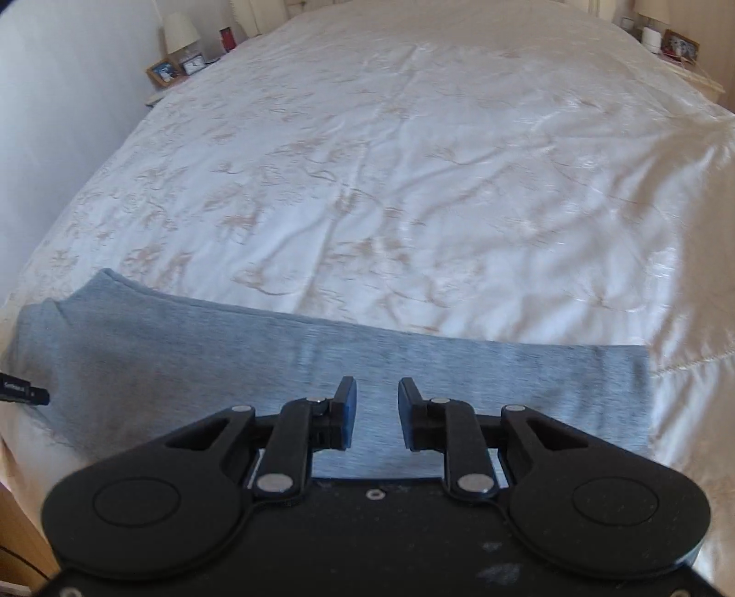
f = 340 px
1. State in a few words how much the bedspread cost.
Can't tell from the photo
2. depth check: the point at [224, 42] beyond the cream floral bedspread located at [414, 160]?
Yes
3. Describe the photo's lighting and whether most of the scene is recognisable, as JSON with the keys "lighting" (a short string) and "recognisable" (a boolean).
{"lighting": "soft indoor light, somewhat dim in the foreground", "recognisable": true}
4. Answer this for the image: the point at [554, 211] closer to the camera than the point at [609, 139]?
Yes
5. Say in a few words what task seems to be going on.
Folding a grey garment
